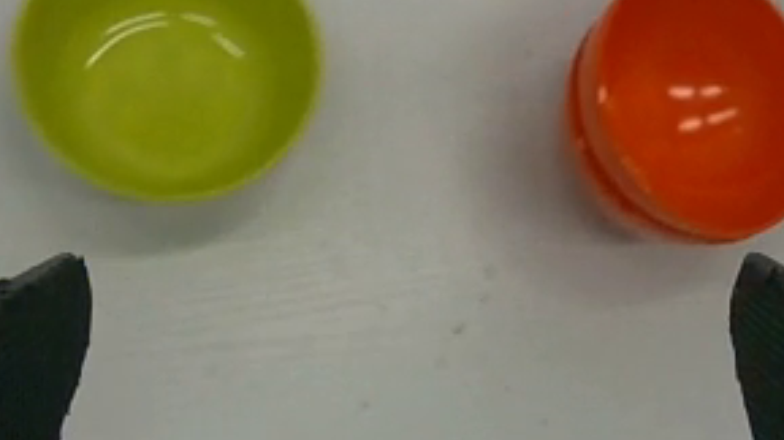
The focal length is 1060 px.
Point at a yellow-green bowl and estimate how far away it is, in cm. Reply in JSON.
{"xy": [164, 50], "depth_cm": 43.3}
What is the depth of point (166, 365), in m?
0.405
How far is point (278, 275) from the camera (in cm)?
42.8
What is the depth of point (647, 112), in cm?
46.6
